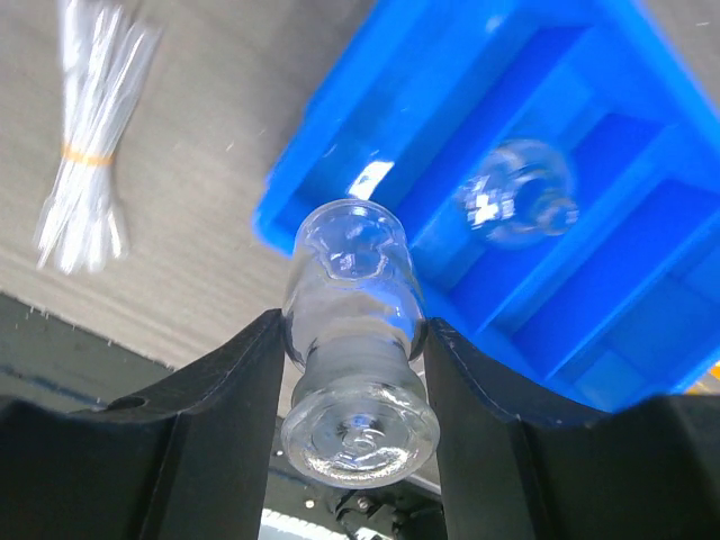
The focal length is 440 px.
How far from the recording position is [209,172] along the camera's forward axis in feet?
0.942

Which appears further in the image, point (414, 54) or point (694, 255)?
point (694, 255)

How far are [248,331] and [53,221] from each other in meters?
0.226

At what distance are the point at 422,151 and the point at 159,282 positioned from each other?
8.20 inches

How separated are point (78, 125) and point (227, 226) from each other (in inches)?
4.08

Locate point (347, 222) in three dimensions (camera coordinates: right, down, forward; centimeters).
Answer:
(-0.5, -1.7, 15.6)

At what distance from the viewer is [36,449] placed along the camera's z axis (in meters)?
0.038

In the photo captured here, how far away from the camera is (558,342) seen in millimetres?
343

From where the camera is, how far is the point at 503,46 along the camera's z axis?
27.9 centimetres

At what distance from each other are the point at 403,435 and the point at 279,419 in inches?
12.10

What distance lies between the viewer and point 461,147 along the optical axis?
0.276 meters

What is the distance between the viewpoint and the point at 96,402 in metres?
0.350

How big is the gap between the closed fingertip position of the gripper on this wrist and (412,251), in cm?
19.4

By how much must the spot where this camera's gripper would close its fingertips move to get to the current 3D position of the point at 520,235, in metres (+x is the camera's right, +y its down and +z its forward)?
(0.102, -0.039, 0.125)

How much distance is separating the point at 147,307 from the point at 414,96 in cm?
24.0

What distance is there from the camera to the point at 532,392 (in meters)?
0.079

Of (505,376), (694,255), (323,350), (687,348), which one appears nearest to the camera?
(505,376)

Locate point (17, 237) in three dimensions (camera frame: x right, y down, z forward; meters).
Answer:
(-0.224, -0.021, 0.284)

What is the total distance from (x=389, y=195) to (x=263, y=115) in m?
0.099

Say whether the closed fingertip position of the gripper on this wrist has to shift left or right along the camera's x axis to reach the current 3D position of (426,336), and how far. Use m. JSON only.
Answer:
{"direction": "right", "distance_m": 0.022}

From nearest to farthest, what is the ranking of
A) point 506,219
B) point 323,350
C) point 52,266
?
point 323,350
point 506,219
point 52,266

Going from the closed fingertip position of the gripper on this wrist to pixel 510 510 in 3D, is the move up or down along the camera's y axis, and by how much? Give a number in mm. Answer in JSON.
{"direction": "down", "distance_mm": 18}

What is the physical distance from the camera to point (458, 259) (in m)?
0.344

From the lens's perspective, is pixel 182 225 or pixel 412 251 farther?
pixel 412 251

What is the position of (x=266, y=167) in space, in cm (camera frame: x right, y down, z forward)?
(-6.3, -6.8, 29.2)

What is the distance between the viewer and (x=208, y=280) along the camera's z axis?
0.321 metres

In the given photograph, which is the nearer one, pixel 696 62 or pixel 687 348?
pixel 696 62
